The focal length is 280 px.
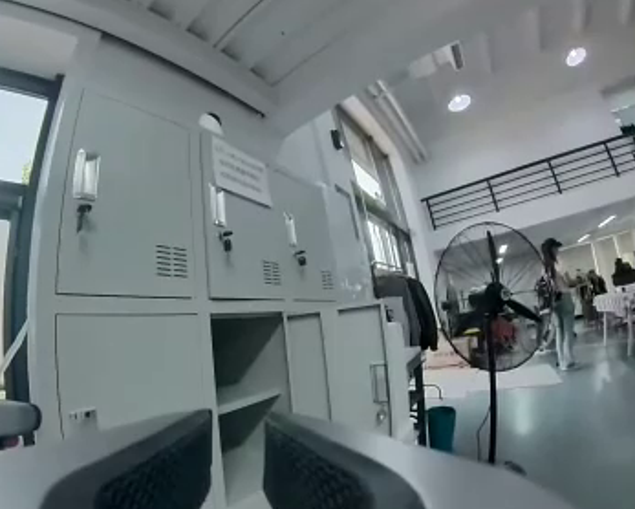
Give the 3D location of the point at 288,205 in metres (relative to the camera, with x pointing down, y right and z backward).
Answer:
(-0.154, -0.089, -0.873)

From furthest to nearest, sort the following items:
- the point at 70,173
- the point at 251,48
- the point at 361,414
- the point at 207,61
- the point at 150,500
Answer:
the point at 251,48
the point at 207,61
the point at 361,414
the point at 70,173
the point at 150,500

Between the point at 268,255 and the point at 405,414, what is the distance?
107.1 cm

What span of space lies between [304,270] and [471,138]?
6.436 metres

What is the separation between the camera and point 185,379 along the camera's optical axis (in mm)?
431

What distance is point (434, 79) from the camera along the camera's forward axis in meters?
4.694

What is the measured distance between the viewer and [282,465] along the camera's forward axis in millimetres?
81

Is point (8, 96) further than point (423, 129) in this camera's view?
No

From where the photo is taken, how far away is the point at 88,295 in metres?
0.327

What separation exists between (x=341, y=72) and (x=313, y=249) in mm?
1198

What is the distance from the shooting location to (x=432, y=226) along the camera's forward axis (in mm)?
6418

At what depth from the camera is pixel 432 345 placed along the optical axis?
2.597 metres

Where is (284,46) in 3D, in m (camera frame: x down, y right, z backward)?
(-1.267, -0.133, -1.495)

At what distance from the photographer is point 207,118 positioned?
0.720 m

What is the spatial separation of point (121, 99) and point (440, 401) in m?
3.592

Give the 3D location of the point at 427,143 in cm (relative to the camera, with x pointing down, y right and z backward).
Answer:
(-254.6, 260.9, -637.8)

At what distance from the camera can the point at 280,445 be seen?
82 mm

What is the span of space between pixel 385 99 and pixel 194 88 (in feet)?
14.756

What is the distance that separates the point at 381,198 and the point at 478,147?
2778 mm

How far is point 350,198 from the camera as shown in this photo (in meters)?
2.727

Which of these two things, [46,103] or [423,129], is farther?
[423,129]

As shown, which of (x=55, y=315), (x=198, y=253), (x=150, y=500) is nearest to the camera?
(x=150, y=500)

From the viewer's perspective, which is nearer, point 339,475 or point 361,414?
point 339,475
